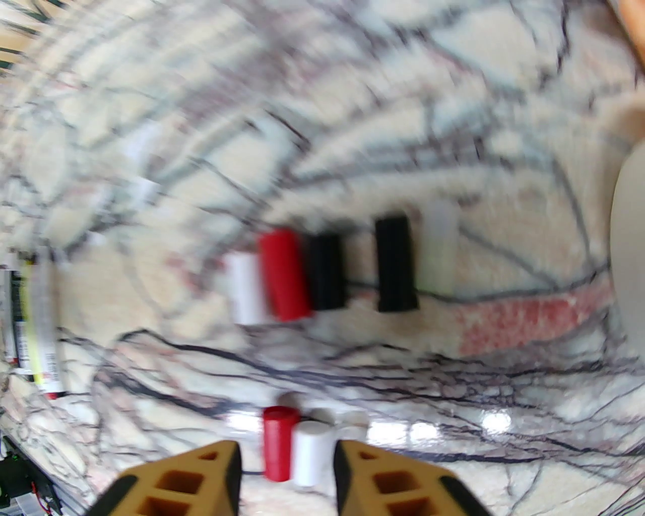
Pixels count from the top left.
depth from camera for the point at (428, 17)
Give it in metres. Approximately 0.129m.
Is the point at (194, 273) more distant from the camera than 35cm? No.
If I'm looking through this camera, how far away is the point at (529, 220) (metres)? 0.114m.
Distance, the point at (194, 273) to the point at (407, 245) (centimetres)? roughly 10.8cm
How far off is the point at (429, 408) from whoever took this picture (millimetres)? It's 128mm away.
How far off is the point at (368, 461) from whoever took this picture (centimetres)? Approximately 7.0cm.
